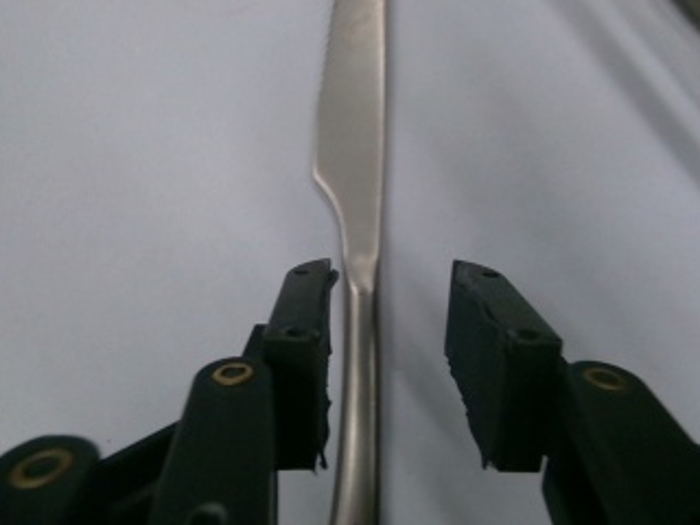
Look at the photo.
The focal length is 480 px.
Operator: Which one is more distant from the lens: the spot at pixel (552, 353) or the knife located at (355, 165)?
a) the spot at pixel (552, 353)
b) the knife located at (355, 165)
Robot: b)
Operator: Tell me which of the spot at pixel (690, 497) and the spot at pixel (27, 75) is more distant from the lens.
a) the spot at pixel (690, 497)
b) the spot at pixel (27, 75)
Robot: b)
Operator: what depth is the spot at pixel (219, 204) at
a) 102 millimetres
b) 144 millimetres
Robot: b)
